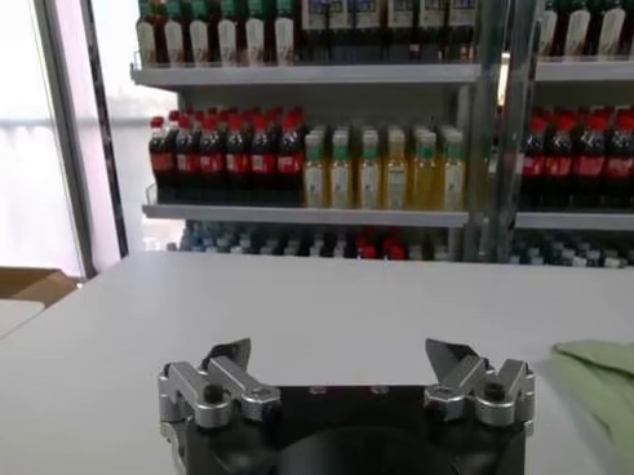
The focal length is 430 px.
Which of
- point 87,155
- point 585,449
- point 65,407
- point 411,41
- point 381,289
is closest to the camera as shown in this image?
point 585,449

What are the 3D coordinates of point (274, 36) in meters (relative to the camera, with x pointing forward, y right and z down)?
(1.084, -0.108, -0.508)

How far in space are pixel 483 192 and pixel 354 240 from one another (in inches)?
16.60

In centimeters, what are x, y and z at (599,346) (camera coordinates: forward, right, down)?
(37.4, 25.0, 9.6)

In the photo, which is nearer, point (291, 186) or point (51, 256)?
point (291, 186)

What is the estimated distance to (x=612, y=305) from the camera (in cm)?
48.4

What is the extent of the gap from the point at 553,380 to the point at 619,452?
0.078m

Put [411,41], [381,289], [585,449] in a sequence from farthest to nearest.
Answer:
1. [411,41]
2. [381,289]
3. [585,449]

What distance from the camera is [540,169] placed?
1.065 meters

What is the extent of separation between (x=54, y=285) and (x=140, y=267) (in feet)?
5.233

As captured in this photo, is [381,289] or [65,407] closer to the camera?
[65,407]

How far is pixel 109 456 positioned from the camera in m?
0.289

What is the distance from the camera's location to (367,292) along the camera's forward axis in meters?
0.518

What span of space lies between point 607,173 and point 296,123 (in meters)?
0.796

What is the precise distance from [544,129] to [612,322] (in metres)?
0.729

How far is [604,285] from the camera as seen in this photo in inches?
20.85

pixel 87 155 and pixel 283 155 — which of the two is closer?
pixel 283 155

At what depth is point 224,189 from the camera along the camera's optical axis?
46.10 inches

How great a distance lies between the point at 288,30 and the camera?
41.63 inches

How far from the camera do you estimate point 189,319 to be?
18.19 inches

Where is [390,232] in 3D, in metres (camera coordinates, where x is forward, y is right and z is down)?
(1.302, 0.224, -0.013)

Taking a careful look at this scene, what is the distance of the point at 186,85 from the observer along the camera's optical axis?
4.535 feet

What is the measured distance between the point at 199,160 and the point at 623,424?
105.6 centimetres
